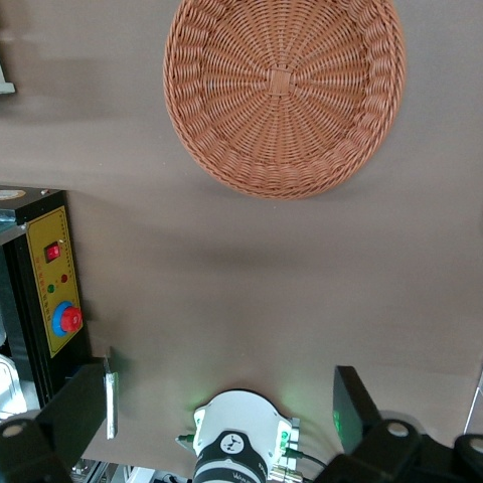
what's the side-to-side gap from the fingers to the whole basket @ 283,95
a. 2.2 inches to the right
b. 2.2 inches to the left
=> a
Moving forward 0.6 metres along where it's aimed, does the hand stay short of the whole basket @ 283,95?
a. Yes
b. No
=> b
